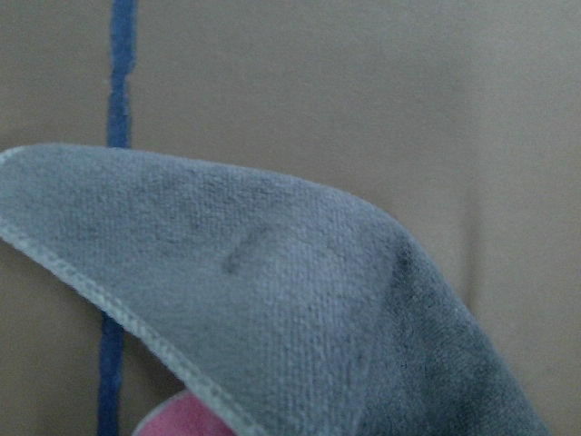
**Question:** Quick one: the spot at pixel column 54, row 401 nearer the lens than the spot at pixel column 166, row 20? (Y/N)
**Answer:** N.

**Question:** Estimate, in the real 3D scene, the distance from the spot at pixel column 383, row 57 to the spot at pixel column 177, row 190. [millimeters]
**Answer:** 93 mm.

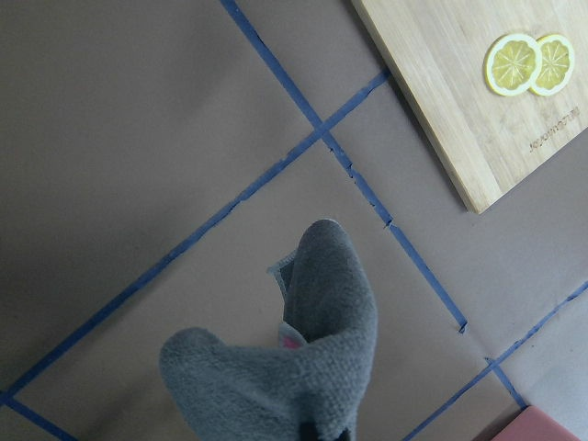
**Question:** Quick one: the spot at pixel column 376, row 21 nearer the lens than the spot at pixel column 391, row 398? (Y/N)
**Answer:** Y.

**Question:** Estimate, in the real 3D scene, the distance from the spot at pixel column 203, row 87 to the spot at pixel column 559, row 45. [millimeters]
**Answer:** 354 mm.

